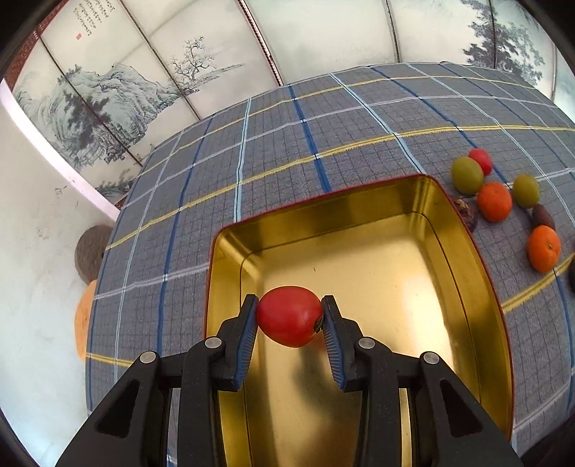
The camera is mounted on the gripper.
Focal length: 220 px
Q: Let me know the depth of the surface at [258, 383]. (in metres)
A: 0.144 m
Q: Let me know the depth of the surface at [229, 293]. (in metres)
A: 0.166 m
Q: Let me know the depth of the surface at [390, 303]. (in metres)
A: 0.145 m
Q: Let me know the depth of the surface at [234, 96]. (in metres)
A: 0.770 m
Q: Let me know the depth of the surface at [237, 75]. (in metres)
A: 0.680 m
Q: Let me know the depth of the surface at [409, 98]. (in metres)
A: 0.268 m
